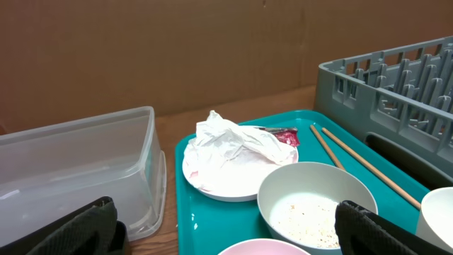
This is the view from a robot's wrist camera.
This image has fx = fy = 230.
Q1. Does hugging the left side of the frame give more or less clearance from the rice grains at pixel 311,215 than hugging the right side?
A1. more

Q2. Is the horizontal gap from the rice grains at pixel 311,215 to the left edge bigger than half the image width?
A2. yes

